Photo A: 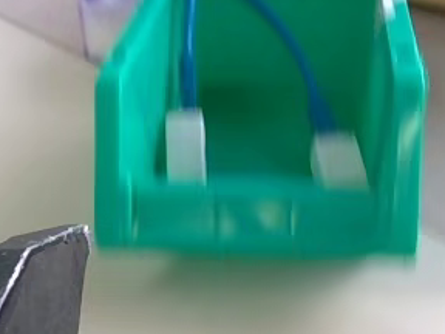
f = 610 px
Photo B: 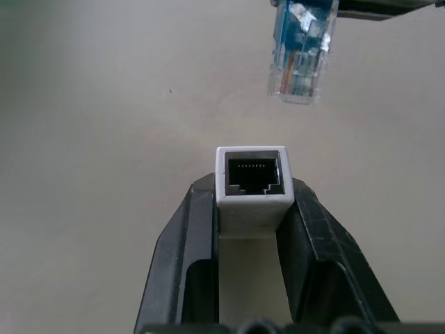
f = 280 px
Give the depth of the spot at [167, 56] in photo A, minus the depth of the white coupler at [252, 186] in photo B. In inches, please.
7.6 inches
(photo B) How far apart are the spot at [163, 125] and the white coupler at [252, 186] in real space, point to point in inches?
2.4 inches
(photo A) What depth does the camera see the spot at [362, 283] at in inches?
8.8 inches
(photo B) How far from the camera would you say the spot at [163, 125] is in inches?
4.9 inches
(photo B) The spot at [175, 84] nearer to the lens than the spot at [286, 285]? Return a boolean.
False
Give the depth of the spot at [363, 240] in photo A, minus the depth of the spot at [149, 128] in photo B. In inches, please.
3.4 inches
